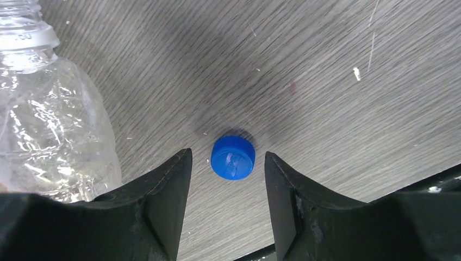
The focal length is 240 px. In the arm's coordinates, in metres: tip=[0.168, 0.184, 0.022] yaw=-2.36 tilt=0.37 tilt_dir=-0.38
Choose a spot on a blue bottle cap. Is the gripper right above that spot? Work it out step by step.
Blue bottle cap: at (233, 157)
Where the gripper would land: (227, 154)
Error right in the image ≈ 0.004 m
Error up in the image ≈ -0.003 m
Image right, in the arm's axes = (cos(yaw), sin(yaw)) = (cos(-2.36), sin(-2.36)) = (-0.710, -0.704)
Image up, in the arm's axes = (-sin(yaw), cos(yaw)) = (0.704, -0.710)
Move = error right × image right + error up × image up = 0.004 × (-0.710, -0.704) + (-0.003) × (0.704, -0.710) = (-0.005, -0.001) m
Target = tip + move = (0.168, 0.184) + (-0.005, -0.001) = (0.163, 0.183) m
Distance to move = √((-0.005)² + (-0.001)²) = 0.005 m
Lined up (within 0.02 m)? 0.005 < 0.02, so yes
